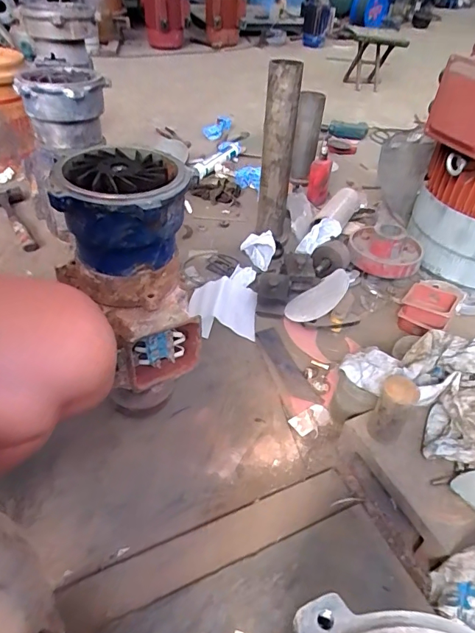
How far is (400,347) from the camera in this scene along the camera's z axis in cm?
85.0

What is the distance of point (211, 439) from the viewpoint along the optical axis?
78.3 cm

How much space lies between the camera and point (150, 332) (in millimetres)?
588

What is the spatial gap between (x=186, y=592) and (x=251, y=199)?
3.866ft

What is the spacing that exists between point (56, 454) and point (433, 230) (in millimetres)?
943

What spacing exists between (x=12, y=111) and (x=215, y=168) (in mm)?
691

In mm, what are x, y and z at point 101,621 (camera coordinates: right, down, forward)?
(-169, 378, 555)

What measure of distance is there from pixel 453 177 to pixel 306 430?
2.155 ft

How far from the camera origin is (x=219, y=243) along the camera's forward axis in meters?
1.27

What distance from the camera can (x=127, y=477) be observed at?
28.53 inches

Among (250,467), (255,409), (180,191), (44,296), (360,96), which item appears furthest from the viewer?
(360,96)

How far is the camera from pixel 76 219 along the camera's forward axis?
525mm

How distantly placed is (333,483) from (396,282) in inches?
22.81

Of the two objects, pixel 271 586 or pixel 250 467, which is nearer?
pixel 271 586

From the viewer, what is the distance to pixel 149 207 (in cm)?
50.1

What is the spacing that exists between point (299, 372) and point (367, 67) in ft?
7.27

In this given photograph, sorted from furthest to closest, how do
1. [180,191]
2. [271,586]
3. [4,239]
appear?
[4,239], [271,586], [180,191]

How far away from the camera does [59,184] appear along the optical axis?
0.51 meters

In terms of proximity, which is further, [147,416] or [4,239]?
[4,239]

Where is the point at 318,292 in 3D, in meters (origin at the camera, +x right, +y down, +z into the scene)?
(0.190, -0.056, 1.043)

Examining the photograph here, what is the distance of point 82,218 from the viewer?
0.52m

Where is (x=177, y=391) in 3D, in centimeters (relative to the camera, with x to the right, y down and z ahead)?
(-11.4, 14.2, 85.3)

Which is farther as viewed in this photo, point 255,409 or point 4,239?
point 4,239
